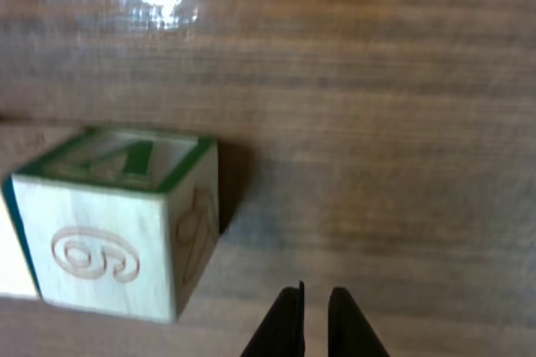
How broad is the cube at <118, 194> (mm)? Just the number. 39
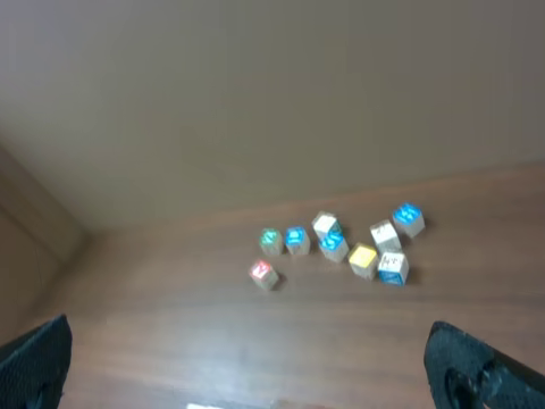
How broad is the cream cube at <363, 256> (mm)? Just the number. 36
